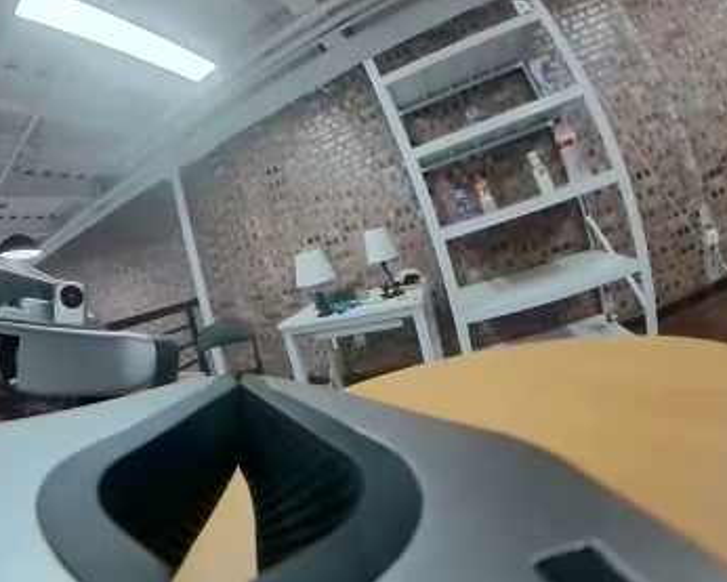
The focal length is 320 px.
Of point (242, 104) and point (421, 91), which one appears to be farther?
point (242, 104)

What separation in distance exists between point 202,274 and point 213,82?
1.733 metres

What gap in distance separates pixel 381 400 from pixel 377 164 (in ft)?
5.821

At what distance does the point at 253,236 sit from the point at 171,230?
1000 millimetres

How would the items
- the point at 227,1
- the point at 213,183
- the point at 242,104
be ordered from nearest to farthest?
the point at 227,1 → the point at 242,104 → the point at 213,183

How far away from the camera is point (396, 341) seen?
2371 mm

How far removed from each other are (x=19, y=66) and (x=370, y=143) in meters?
2.594

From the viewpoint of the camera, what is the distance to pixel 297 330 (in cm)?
173.0

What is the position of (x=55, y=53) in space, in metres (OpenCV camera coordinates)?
(-1.896, -1.488, 0.993)

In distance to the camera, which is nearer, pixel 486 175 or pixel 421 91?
pixel 421 91

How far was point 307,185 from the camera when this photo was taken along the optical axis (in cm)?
228.3

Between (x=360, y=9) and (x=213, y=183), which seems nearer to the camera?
(x=360, y=9)

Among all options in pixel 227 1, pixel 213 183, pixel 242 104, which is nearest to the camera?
pixel 227 1

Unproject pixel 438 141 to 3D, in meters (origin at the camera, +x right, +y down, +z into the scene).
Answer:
(0.392, -0.688, 1.471)

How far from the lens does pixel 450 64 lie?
145.9cm

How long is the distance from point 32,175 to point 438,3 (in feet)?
14.113

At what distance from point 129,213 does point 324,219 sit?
2383 millimetres

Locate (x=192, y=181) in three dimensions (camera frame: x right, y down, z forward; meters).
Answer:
(-1.554, -0.987, 2.508)

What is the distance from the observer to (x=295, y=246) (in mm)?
2429

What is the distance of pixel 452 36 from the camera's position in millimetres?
1805

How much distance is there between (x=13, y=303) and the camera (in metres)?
0.119

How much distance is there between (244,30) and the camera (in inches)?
68.94

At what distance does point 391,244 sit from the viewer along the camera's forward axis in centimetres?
171.0
